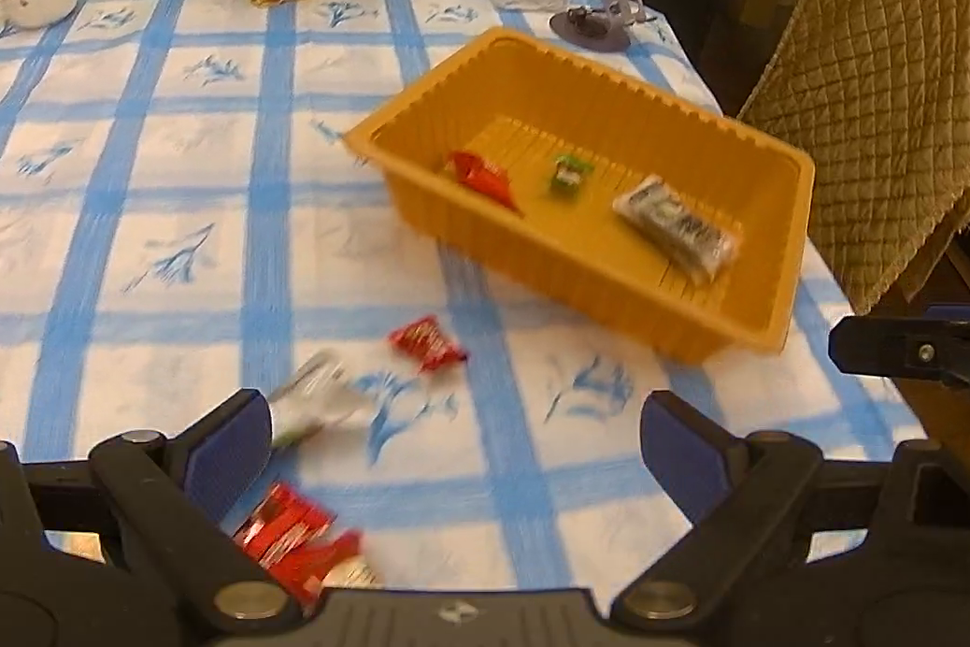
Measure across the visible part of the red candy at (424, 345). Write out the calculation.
Real size ≈ 3.3 cm
Opposite edges: (407, 324), (445, 369)
Apparent size = sqrt((445 - 407)^2 + (369 - 324)^2) = 59 px
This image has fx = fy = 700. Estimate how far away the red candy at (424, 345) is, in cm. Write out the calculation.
Depth = focal length * real size / apparent size = 700 * 3.3 / 59 = 39.2 cm
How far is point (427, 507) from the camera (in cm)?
31.8
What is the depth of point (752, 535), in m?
0.069
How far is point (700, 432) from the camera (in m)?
0.109
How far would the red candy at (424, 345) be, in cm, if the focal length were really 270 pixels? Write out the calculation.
Depth = focal length * real size / apparent size = 270 * 3.3 / 59 = 15.1 cm
